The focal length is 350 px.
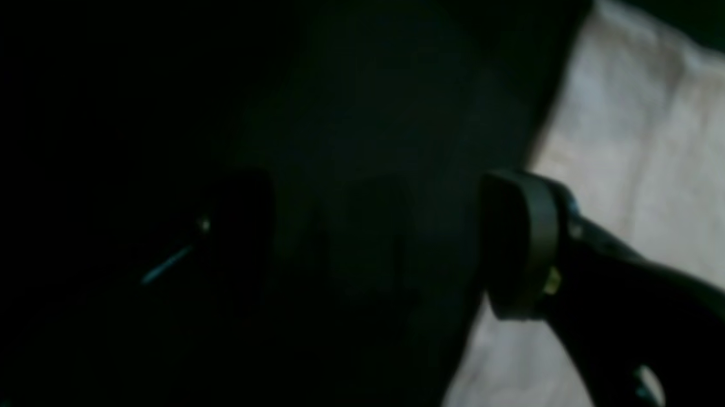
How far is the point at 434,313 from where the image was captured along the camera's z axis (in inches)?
7.16

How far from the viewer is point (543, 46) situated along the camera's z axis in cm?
16.7

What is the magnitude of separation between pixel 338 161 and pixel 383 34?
6.6 centimetres

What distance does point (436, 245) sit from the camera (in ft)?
0.59

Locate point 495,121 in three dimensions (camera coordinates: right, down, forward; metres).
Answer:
(0.066, -0.041, 0.172)

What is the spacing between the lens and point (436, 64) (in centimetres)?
17.2

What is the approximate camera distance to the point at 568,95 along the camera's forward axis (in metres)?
0.17

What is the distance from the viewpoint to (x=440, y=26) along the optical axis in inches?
6.72

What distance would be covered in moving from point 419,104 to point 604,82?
9.2cm

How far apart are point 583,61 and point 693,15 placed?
5.8cm

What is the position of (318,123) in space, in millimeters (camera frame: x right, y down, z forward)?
(-22, -40, 178)

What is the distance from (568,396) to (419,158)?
15.2 centimetres

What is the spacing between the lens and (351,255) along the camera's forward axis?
18.3cm

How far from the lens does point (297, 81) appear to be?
0.583ft

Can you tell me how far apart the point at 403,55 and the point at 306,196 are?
8.5 cm

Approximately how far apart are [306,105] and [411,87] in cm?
5.3

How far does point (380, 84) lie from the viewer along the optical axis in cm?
17.5

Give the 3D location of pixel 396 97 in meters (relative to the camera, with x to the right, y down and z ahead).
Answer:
(0.017, -0.052, 0.175)
